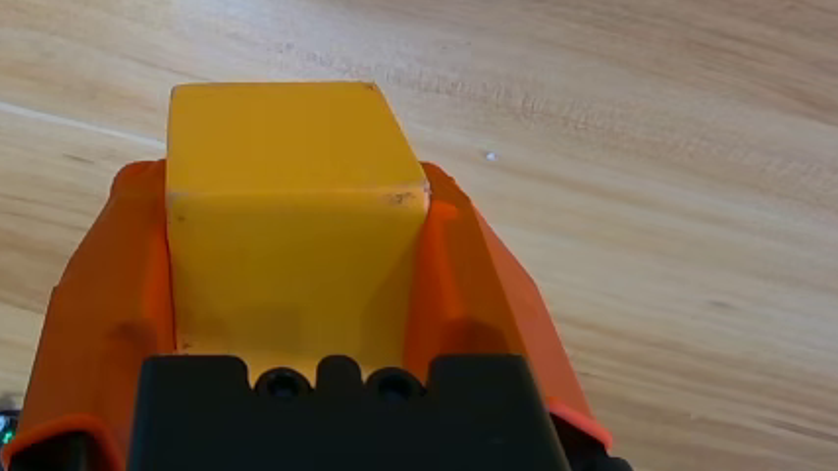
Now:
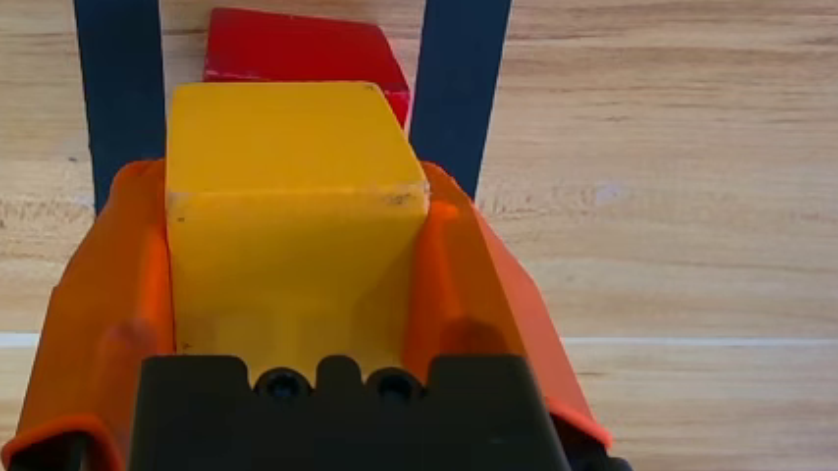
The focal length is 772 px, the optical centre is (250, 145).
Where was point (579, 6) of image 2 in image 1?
out of view
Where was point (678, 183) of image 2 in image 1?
out of view
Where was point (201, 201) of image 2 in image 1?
moved
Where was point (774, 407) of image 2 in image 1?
hidden
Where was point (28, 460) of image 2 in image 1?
on the gripper
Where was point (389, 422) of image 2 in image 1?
on the gripper
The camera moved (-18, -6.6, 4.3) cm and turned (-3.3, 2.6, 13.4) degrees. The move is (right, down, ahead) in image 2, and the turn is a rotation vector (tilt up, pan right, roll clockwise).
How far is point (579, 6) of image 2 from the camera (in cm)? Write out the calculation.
Match in image 1: out of view, so can't triangulate
Depth by eye ≈ 17.9 cm
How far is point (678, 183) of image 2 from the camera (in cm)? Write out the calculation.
Match in image 1: out of view, so can't triangulate
Depth by eye ≈ 20.3 cm
